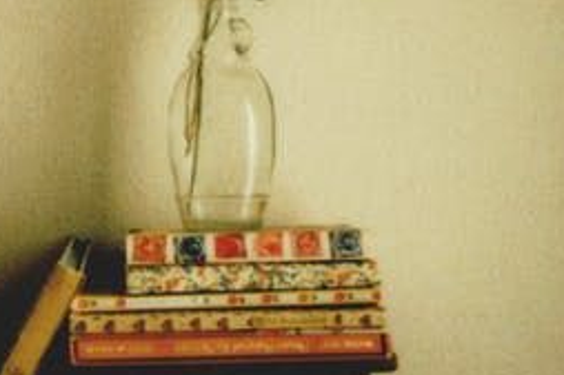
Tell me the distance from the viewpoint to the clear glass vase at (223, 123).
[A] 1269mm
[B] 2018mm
[A]
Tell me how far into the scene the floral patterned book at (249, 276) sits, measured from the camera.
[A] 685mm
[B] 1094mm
[B]
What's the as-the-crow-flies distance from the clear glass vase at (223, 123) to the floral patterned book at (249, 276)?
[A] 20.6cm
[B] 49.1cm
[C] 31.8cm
[A]
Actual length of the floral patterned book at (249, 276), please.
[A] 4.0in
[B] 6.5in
[B]
